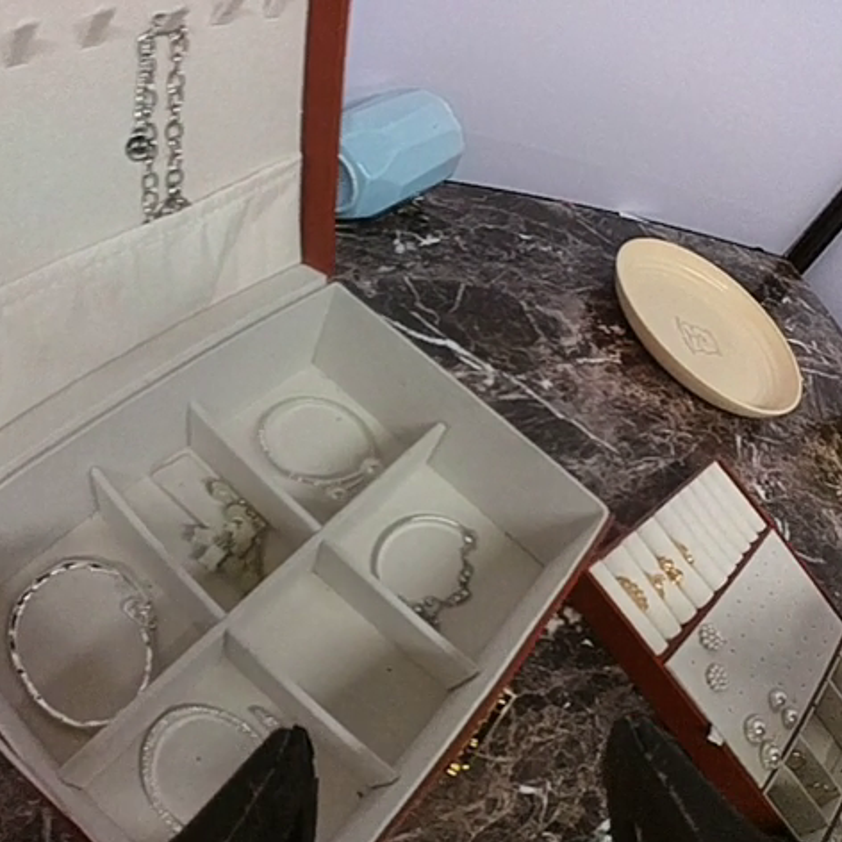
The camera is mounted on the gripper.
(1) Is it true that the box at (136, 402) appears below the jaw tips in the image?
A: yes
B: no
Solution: B
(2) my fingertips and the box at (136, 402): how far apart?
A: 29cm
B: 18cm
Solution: B
